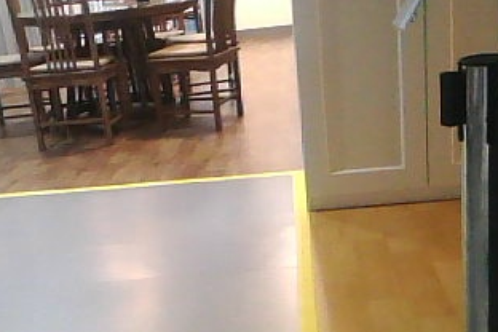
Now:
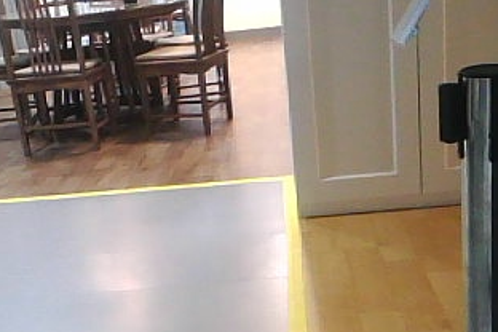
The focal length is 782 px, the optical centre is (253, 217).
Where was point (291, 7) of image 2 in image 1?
[301, 5]
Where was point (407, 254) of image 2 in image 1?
[414, 246]
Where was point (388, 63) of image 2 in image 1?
[396, 59]
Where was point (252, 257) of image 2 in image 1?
[263, 248]
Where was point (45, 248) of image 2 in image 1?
[61, 239]
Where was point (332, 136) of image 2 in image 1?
[341, 131]
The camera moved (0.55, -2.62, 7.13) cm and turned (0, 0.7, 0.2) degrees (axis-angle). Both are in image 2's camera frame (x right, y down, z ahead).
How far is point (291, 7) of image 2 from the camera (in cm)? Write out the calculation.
In image 1: (301, 5)
Lens distortion: small
Without the rotation = (301, 5) rotated by (0, -0.7, -0.2) degrees = (291, 5)
Parallax in y = 5 - 7 = -2 px, too small to triangulate
Estimated depth ~ 268.4 cm
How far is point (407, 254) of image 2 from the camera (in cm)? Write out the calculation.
In image 1: (414, 246)
Lens distortion: small
Without the rotation = (414, 246) rotated by (0, -0.7, -0.2) degrees = (404, 245)
Parallax in y = 245 - 254 = -9 px, too small to triangulate
Estimated depth ~ 253.5 cm
